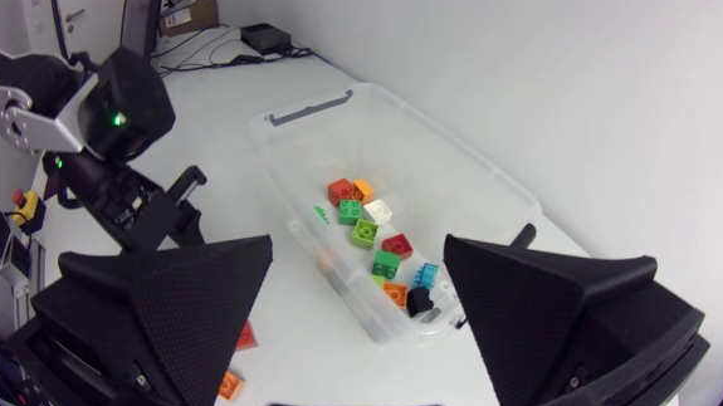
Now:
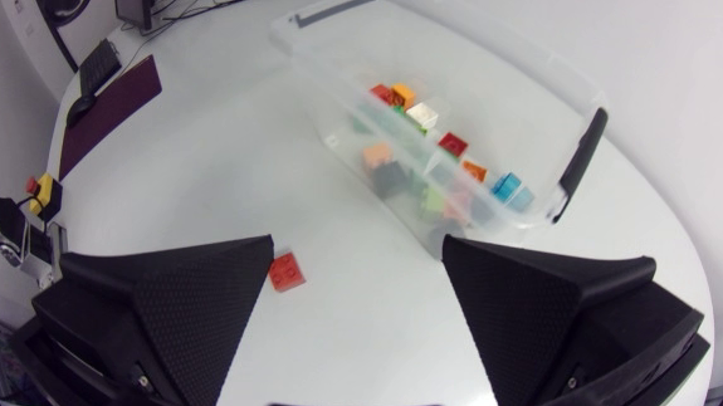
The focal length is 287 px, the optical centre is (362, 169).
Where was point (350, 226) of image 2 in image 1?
[301, 305]
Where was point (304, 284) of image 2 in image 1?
[257, 348]
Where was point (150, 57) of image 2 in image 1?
hidden
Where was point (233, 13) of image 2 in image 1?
[224, 76]
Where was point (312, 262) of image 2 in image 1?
[266, 327]
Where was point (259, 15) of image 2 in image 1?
[248, 85]
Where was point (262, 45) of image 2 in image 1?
[245, 118]
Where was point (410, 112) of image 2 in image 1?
[367, 207]
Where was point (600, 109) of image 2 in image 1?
[529, 224]
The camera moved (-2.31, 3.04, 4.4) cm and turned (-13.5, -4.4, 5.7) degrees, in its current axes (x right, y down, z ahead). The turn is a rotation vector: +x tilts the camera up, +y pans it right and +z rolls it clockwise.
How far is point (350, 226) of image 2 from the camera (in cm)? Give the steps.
Same point in image 1: (301, 305)
Lens distortion: too large to triangulate
Depth: about 31.5 cm
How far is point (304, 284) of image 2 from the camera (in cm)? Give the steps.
Same point in image 1: (257, 348)
Lens distortion: too large to triangulate
Depth: about 28.0 cm
